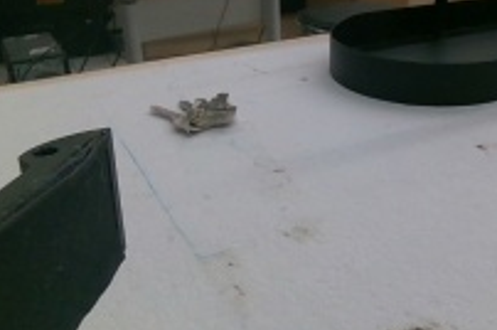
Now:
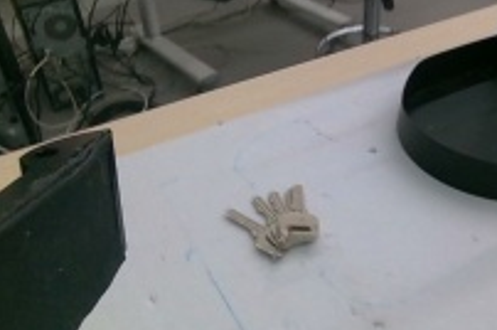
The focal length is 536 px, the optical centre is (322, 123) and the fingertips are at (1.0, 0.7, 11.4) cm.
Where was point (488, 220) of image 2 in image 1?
[403, 115]
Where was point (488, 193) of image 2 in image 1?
[408, 99]
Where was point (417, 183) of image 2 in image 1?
[340, 96]
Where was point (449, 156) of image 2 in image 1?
[370, 64]
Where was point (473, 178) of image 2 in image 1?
[393, 84]
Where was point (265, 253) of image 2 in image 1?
[180, 130]
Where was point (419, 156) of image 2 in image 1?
[344, 76]
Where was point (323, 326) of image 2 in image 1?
[223, 172]
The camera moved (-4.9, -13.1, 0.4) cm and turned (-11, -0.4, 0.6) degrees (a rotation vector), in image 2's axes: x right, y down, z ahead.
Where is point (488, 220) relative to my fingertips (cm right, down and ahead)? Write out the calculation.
Match in image 1: (403, 115)
Lens distortion: small
With the camera's turn undone = (403, 115) rotated by (11, 0.4, -0.6) degrees = (408, 10)
Parallax in y = 10 - 220 = -210 px
Pixels from centre = 10 - 123 = -113 px
Depth = (focal length * move down - pixels from centre * move ahead) / parallax = (536 * (-13.1) - (-113) * 0.4) / (-210) = (-7021.6 - (-45.2)) / (-210) = -6976.4 / (-210) = 33.2 cm
Right of the camera = (x - centre x) * depth / focal length = (488 - 322) * 33.2 / 536 = 10.3 cm
Down from the camera = (y - centre y) * depth / focal length = (220 - 123) * 33.2 / 536 = 6.0 cm
From the fingertips = (right, down, depth) - fingertips = (10.3, 6.0, 33.2) - (1.0, 0.7, 11.4) = (9.3, 5.3, 21.8) cm
If I closed now, would that point be between the fingertips? no
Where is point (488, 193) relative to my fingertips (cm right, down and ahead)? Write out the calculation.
Match in image 1: (408, 99)
Lens distortion: small
With the camera's turn undone = (408, 99) rotated by (11, 0.4, -0.6) degrees = (413, -7)
Parallax in y = -7 - 193 = -200 px
Pixels from centre = -7 - 123 = -130 px
Depth = (focal length * move down - pixels from centre * move ahead) / parallax = (536 * (-13.1) - (-130) * 0.4) / (-200) = (-7021.6 - (-52)) / (-200) = -6969.6 / (-200) = 34.8 cm
Right of the camera = (x - centre x) * depth / focal length = (488 - 322) * 34.8 / 536 = 10.8 cm
Down from the camera = (y - centre y) * depth / focal length = (193 - 123) * 34.8 / 536 = 4.5 cm
From the fingertips = (right, down, depth) - fingertips = (10.8, 4.5, 34.8) - (1.0, 0.7, 11.4) = (9.8, 3.8, 23.4) cm
If I closed now, would that point be between the fingertips? no
